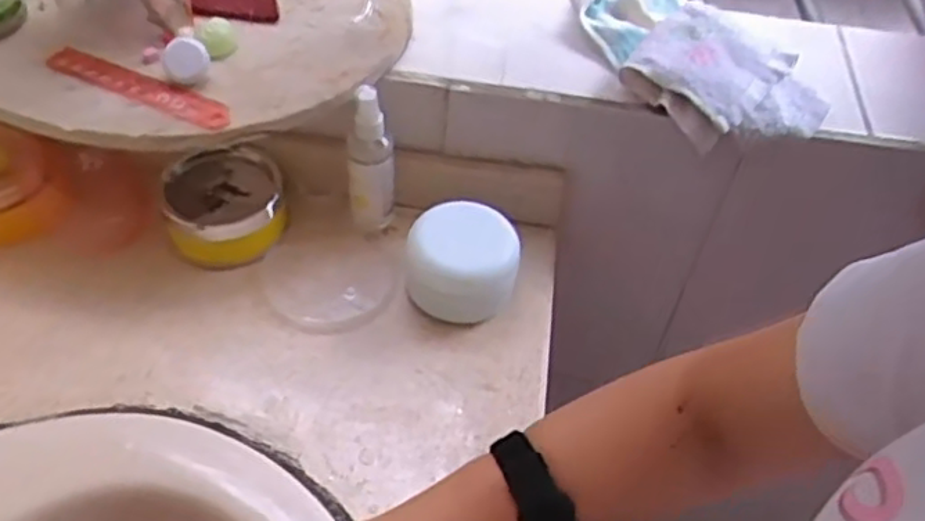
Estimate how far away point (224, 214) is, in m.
0.671
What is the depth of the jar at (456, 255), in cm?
67.3
